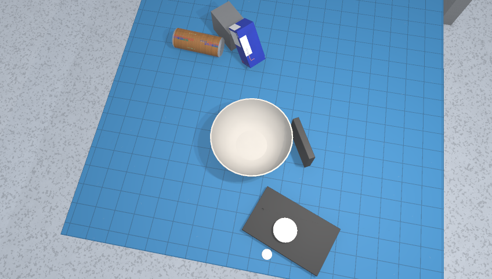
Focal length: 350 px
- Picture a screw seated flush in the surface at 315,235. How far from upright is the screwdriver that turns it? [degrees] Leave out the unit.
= 0
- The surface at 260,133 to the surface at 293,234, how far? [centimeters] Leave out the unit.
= 26.0
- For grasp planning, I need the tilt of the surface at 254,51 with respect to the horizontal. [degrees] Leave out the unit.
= 57
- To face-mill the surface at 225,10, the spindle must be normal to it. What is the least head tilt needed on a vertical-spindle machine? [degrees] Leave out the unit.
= 0
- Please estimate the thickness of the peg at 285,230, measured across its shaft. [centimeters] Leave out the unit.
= 5.4
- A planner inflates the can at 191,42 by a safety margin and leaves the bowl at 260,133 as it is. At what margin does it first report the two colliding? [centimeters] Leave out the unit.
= 16.9
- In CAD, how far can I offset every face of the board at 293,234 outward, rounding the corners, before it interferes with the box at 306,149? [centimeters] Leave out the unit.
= 8.9
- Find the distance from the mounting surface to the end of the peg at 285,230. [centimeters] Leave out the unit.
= 1.0
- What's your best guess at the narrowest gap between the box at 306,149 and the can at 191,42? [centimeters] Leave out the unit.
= 27.5
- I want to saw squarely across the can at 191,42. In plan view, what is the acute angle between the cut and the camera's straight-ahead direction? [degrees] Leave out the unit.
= 14
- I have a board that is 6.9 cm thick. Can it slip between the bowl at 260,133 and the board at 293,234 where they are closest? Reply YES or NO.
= NO
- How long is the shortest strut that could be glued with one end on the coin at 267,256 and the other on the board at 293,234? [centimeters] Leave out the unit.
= 0.5
